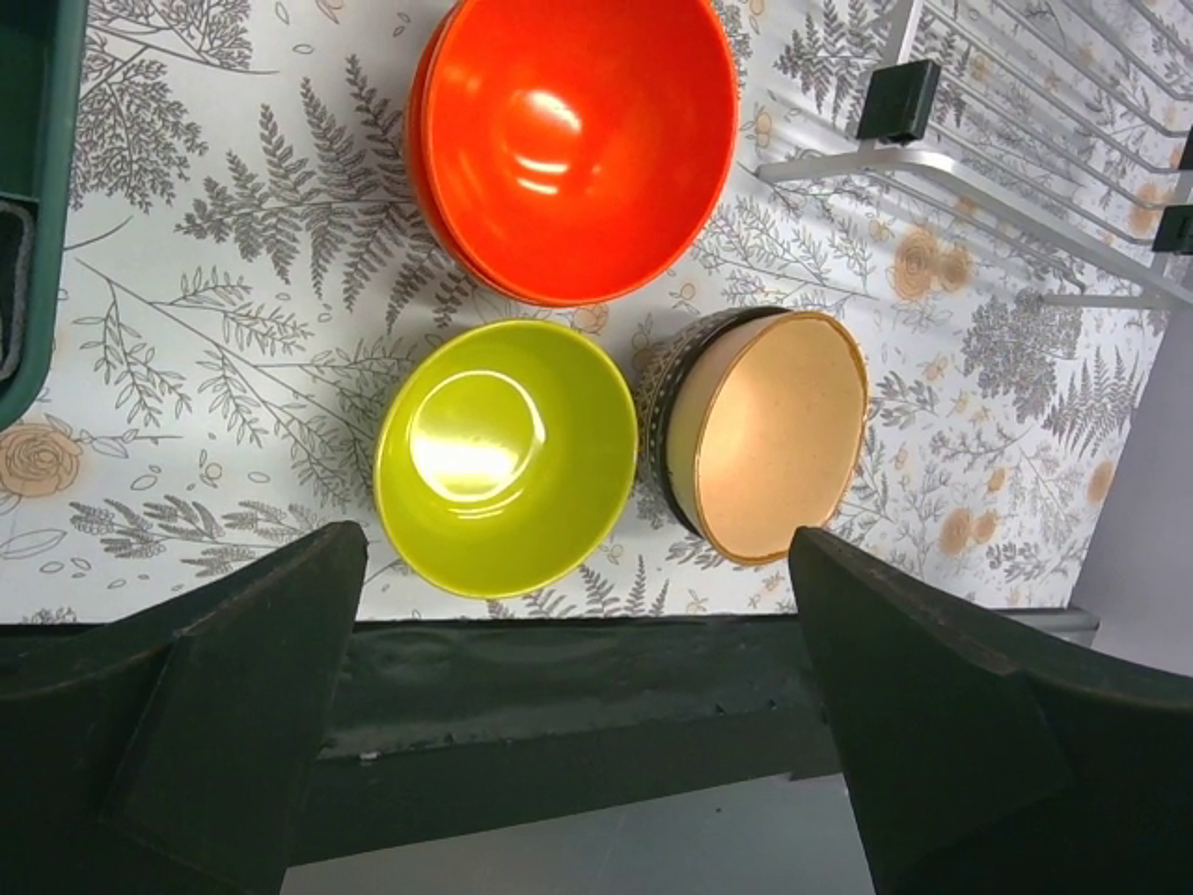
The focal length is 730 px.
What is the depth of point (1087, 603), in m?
0.732
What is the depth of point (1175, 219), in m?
0.460
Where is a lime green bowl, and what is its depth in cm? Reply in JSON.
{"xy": [504, 467], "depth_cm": 33.4}
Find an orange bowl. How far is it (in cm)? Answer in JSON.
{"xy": [582, 120], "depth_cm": 26.5}
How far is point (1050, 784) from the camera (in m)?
0.068
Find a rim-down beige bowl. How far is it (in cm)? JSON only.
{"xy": [768, 418], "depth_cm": 37.0}
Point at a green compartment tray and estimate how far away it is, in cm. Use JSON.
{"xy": [56, 64], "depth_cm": 16.1}
